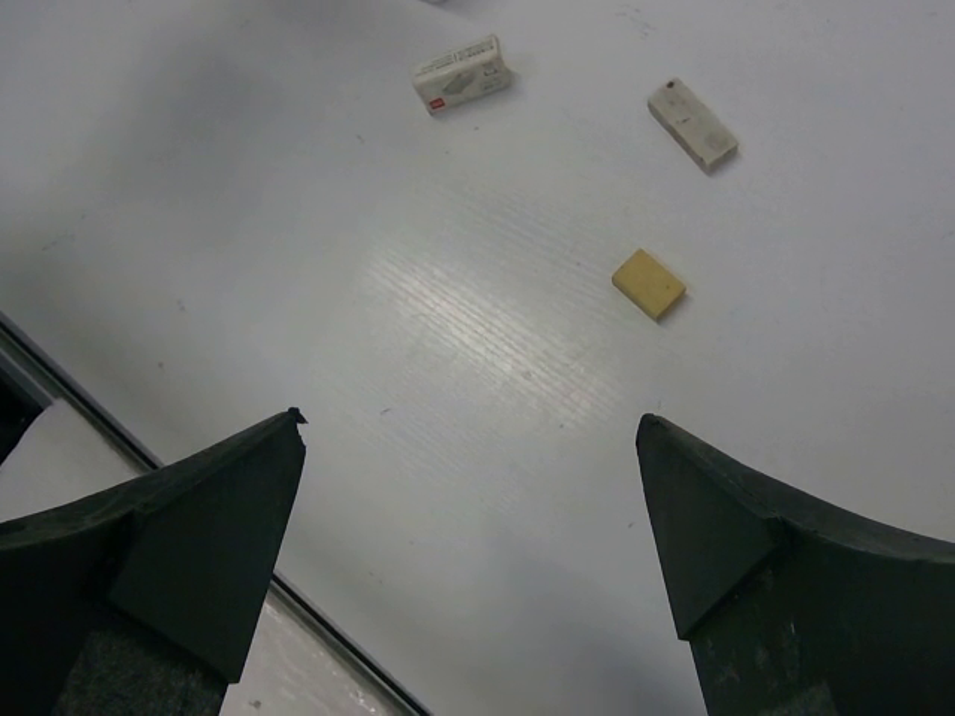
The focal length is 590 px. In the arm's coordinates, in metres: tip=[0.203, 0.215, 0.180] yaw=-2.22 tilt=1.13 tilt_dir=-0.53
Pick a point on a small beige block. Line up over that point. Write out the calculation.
Small beige block: pixel (649, 284)
Where the gripper would land: (560, 464)
Offset right in the image ≈ 0.050 m
Offset up in the image ≈ 0.089 m
Image right, in the arm's axes = (cos(yaw), sin(yaw)) = (cos(-2.22), sin(-2.22)) = (-0.605, -0.797)
Image up, in the arm's axes = (-sin(yaw), cos(yaw)) = (0.797, -0.605)
Move = offset right × image right + offset up × image up = 0.050 × (-0.605, -0.797) + 0.089 × (0.797, -0.605) = (0.041, -0.094) m
Target = tip + move = (0.203, 0.215) + (0.041, -0.094) = (0.244, 0.121) m
Distance to move = √(0.041² + (-0.094)²) = 0.103 m
Already lined up (within 0.02 m)? 0.103 ≥ 0.02, so no
